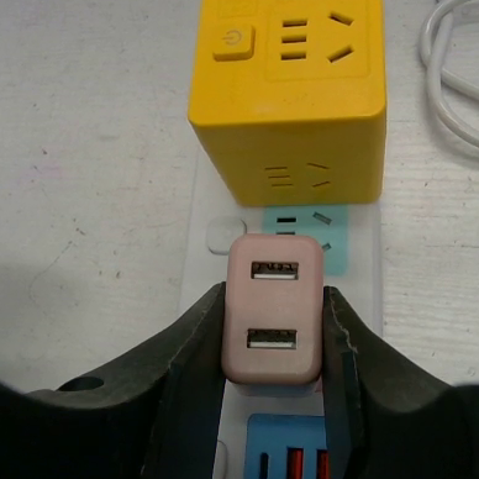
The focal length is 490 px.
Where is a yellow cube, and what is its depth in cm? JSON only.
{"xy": [289, 93], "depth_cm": 13.8}
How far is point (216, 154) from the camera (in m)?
0.153
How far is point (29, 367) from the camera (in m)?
0.218
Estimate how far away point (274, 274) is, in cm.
12.6
